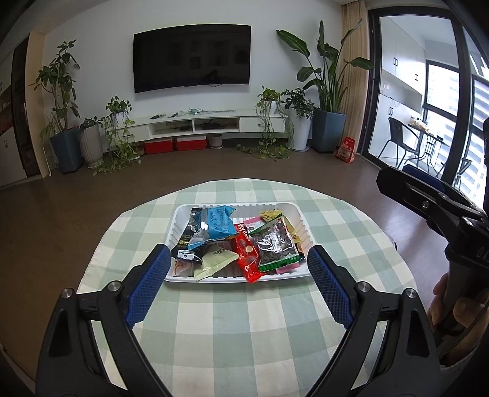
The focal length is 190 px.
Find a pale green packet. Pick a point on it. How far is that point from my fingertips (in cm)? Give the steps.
Where the fingertips would meet: pixel (238, 244), depth ≈ 13.1 cm
Pale green packet: pixel (214, 260), depth ≈ 27.9 cm
Forward = object depth - fingertip depth = 27.9 - 13.1 = 14.8 cm
Right of the fingertips ≈ -3.7 cm
Down from the fingertips ≈ 6.5 cm
Straight-line distance = √(forward² + right² + down²) = √(14.8² + (-3.7)² + 6.5²) = 16.6 cm
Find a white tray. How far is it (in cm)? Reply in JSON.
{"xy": [301, 218], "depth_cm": 38.8}
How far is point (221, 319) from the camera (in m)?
0.23
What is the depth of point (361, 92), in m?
1.80
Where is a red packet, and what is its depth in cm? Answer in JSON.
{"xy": [248, 256], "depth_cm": 28.6}
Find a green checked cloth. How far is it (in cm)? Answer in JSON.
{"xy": [244, 321], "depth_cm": 23.2}
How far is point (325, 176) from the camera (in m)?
1.70
